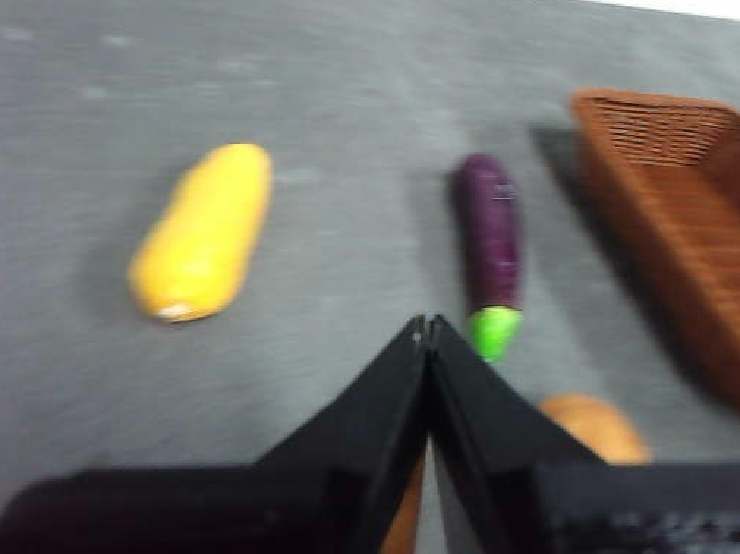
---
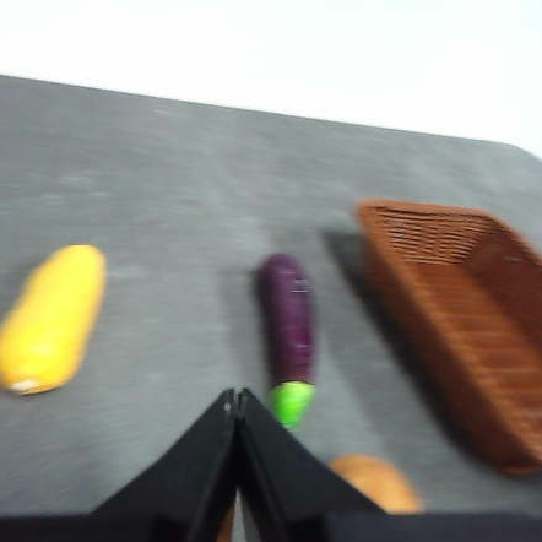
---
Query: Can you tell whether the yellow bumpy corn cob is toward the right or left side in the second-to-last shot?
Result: left
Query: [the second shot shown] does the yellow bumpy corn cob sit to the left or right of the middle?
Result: left
